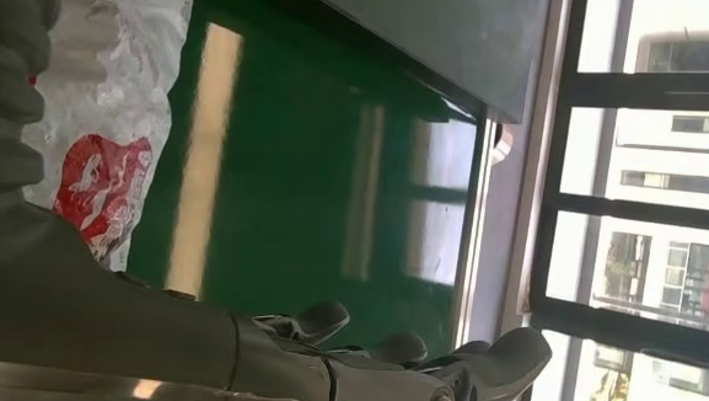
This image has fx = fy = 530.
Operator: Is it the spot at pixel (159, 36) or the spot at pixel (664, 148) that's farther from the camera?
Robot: The spot at pixel (664, 148).
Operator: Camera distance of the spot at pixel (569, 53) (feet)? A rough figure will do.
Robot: 9 ft.
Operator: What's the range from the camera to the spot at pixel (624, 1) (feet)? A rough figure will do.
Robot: 9 ft.
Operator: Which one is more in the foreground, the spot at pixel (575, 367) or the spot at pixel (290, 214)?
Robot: The spot at pixel (290, 214).
